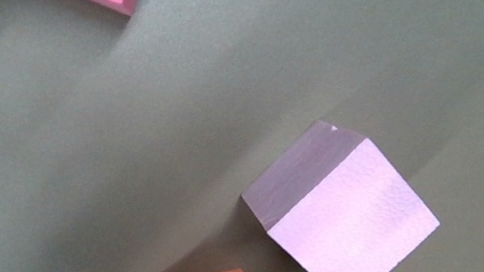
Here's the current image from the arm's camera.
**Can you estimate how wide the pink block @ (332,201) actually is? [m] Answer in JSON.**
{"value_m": 0.078}

